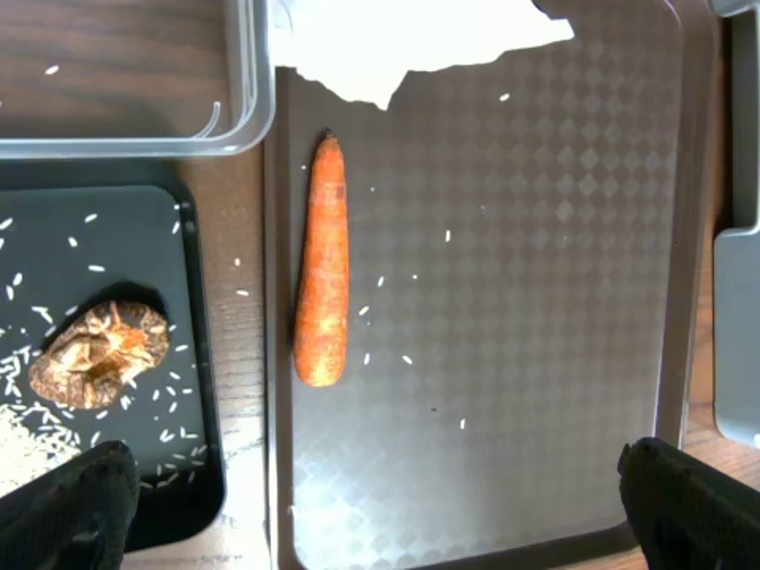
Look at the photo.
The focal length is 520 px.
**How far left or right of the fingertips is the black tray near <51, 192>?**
The lateral shift required before the jaws line up with the black tray near <51, 192> is 16.2 cm left.

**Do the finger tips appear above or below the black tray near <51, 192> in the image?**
The finger tips appear below the black tray near <51, 192> in the image.

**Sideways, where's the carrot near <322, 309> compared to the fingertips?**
The lateral offset of the carrot near <322, 309> from the gripper fingertips is 3.3 cm left.

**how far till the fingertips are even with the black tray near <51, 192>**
Moving straight along its axis, the tool tip reaches the level of the black tray near <51, 192> after 17.3 cm.

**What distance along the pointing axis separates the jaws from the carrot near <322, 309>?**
The fingertips would come level with the carrot near <322, 309> after a forward move of 17.2 cm.

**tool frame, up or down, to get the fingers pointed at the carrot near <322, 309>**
In the gripper's own frame, pointing straight at the carrot near <322, 309> requires the gripper to move down.

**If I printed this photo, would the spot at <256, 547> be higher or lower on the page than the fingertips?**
In the photo, the spot at <256, 547> appears lower than the fingertips.

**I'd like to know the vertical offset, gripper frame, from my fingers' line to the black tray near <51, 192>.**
In the gripper's frame, the black tray near <51, 192> sits relative to its pointing line, up or down, at 0.3 cm up.

